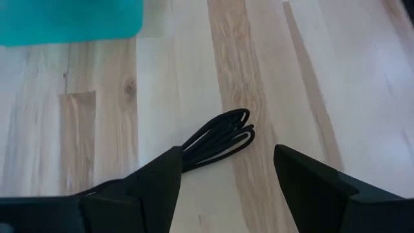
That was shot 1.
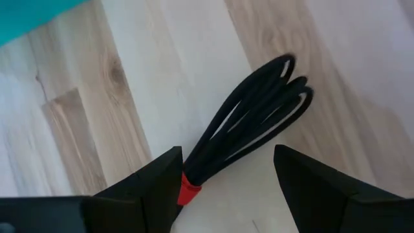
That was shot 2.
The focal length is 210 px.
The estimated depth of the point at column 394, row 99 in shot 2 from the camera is 0.118 metres.
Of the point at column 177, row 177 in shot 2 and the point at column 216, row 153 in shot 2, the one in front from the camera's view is the point at column 177, row 177 in shot 2.
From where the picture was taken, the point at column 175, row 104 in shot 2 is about 0.146 metres away.
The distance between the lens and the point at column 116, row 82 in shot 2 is 0.157 metres.
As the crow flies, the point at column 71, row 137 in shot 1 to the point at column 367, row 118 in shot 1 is 0.297 metres.
